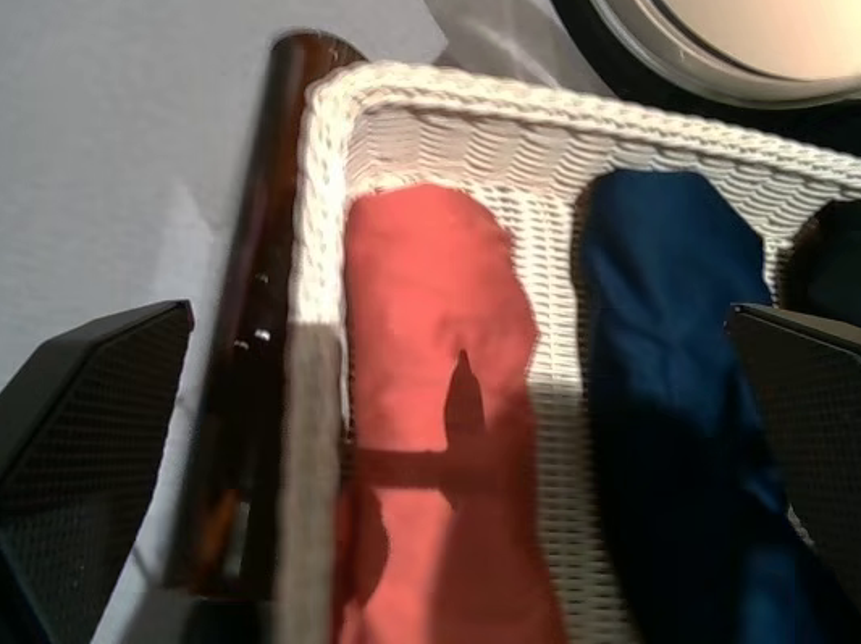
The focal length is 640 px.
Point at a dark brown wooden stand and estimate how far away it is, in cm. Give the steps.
Location: (251, 354)
Edge pixels: (215, 595), (313, 31)
Size in the image = sqrt((313 - 215)^2 + (595 - 31)^2) = 572 px
Actual size ≈ 27.1 cm
Distance = focal length * actual size / size in the image = 640 * 27.1 / 572 = 30.3 cm
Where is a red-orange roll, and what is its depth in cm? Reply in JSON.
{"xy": [435, 354], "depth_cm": 25.8}
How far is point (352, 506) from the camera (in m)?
0.254
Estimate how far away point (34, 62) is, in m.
0.693
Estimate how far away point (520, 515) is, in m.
0.265
